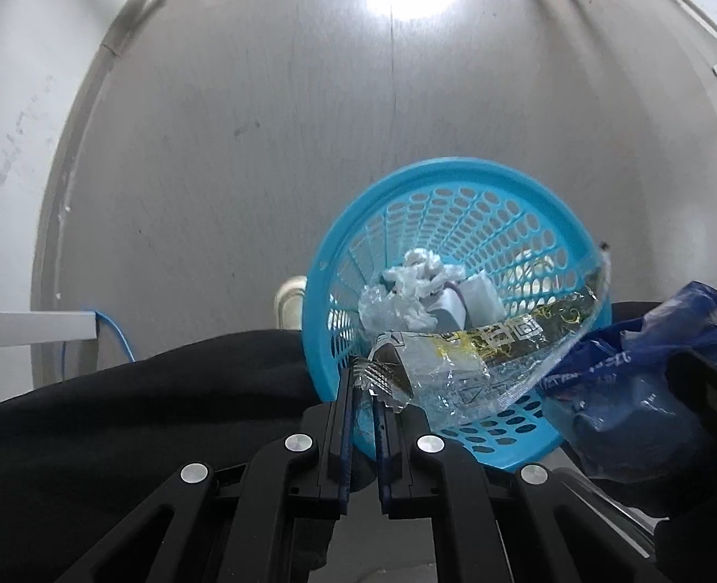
The distance from the camera to the pale box near [484, 298] exceeds that to the surface at [149, 404] by 24.8 cm.
The z-distance from the camera to the grey floor near [249, 130] is 52.1 cm.
The distance from the camera to the surface at [529, 339] comes out to 16.2 cm.
In this photo, of the surface at [541, 478] and the surface at [488, 436], the one closer to the camera is the surface at [541, 478].
In terms of distance to the camera, between the surface at [151, 378] and the surface at [188, 251] the larger belongs to the surface at [188, 251].
The depth of the surface at [77, 286] is 50.1 cm.
